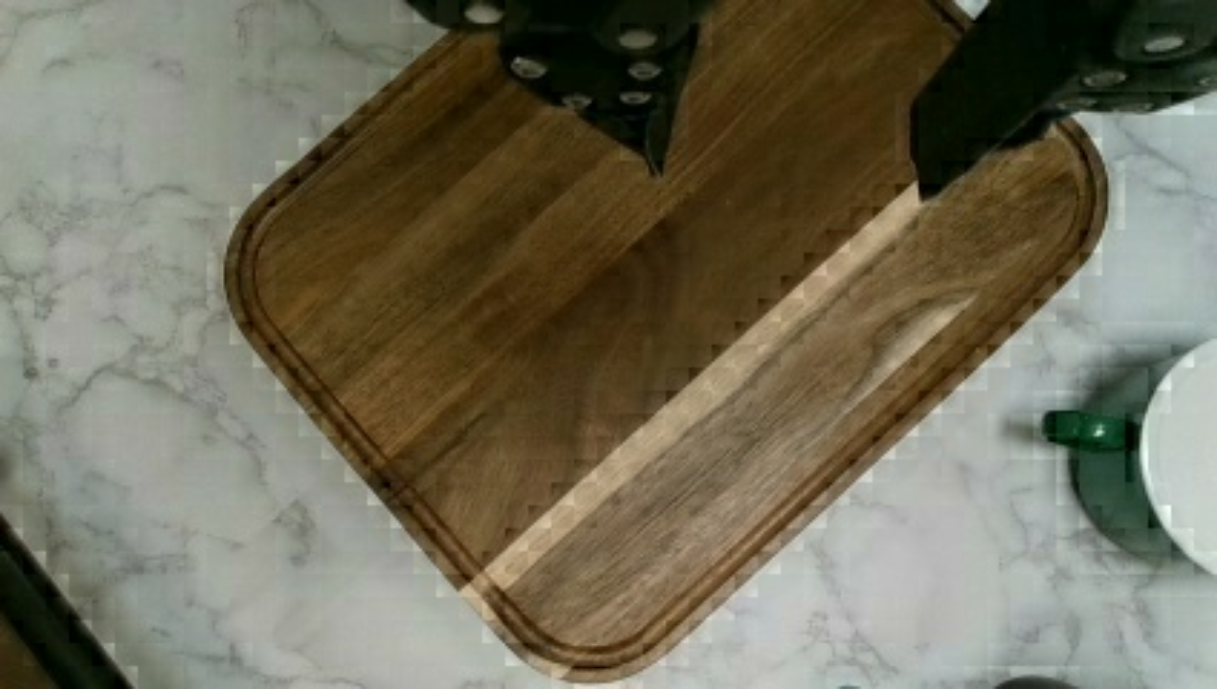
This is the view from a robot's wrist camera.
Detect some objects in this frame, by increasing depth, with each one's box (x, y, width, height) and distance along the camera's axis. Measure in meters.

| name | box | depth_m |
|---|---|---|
| green mug | [1042, 342, 175, 232] | 0.376 |
| wooden cutting board | [227, 0, 878, 680] | 0.446 |

